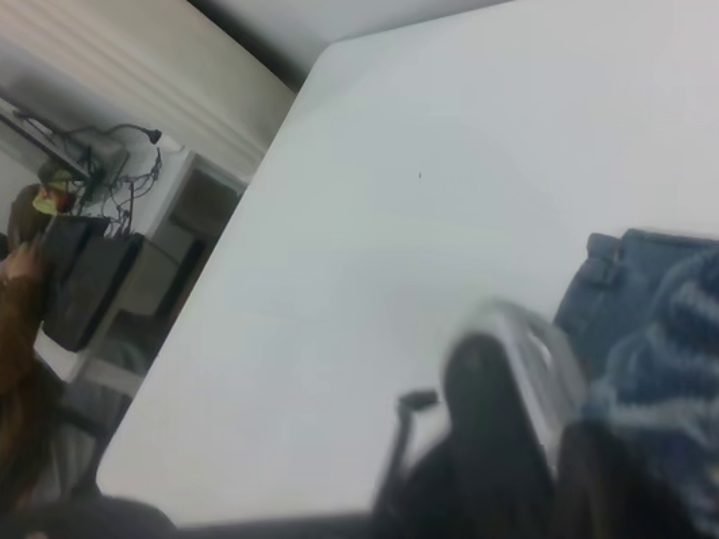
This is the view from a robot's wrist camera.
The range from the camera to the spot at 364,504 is fifty-five centimetres.
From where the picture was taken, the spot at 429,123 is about seventy-two centimetres away.
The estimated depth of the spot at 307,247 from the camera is seventy-nine centimetres.
